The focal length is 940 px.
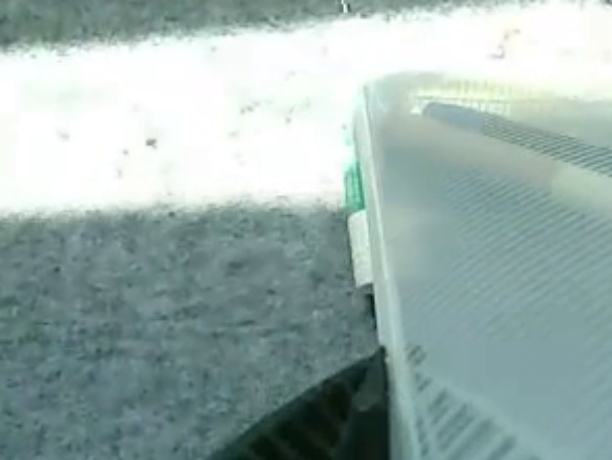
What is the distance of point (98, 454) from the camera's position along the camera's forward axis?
0.273 metres

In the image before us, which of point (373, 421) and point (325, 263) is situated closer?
point (373, 421)

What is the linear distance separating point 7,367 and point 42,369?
1.0cm

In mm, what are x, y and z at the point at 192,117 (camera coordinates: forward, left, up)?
(298, 35, 35)

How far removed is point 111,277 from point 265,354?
5.2cm

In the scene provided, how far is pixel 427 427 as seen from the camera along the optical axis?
0.391ft

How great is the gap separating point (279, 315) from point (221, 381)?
0.025 m

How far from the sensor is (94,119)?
0.301 meters

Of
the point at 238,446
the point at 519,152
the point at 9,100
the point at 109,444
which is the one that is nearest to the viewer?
the point at 238,446

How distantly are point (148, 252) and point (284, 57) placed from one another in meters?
0.074

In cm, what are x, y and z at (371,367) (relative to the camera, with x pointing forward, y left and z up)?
(14.5, -1.0, -2.1)

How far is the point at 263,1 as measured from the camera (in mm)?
306

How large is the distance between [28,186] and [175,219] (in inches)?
1.82

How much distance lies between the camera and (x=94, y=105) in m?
0.303

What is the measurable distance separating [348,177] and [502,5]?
0.076 metres

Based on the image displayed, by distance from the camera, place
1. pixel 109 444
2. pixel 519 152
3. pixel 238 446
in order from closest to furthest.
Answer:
pixel 238 446
pixel 519 152
pixel 109 444

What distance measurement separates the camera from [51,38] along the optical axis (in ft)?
1.019

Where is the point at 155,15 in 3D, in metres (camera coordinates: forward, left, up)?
(0.309, 0.047, 0.068)

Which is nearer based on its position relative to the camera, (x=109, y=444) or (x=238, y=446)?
(x=238, y=446)

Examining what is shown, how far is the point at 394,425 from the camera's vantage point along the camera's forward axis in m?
0.129

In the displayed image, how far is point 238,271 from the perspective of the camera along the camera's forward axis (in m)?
0.283

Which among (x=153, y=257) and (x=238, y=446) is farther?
(x=153, y=257)

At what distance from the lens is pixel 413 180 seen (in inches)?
9.03
